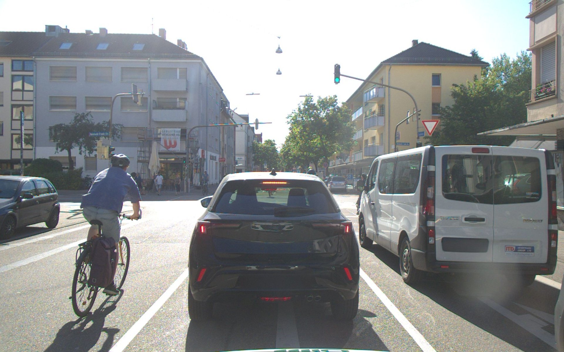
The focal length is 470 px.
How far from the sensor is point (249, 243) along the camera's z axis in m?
4.46

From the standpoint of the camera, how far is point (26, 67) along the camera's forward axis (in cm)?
4904

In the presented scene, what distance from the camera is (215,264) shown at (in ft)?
14.6

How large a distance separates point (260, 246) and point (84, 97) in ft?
154

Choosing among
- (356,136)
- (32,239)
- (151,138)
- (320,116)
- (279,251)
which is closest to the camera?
(279,251)

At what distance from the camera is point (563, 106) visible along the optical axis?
13802 mm

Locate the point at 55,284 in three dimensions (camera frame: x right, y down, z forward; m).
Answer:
(-3.24, 1.49, 6.65)

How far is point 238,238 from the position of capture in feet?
14.6

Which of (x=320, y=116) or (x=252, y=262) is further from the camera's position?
(x=320, y=116)

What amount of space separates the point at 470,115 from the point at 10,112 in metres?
43.2

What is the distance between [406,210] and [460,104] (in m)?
35.9

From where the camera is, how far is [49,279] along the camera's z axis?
705 centimetres

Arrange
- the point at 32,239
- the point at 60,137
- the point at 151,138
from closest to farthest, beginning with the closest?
the point at 32,239 < the point at 60,137 < the point at 151,138

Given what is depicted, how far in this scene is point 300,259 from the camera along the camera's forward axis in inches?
177

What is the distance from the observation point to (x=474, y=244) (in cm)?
600

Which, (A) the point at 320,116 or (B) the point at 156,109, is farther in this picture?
(A) the point at 320,116

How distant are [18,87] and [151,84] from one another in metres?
13.7

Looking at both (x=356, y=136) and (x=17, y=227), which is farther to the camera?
(x=356, y=136)

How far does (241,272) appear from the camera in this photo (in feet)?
14.8

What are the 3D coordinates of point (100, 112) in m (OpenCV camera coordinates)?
(-18.23, -5.66, 46.54)

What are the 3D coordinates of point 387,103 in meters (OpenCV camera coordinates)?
(10.09, -6.57, 47.23)

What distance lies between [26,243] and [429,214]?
9.05 metres

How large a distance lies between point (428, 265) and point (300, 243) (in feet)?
8.13
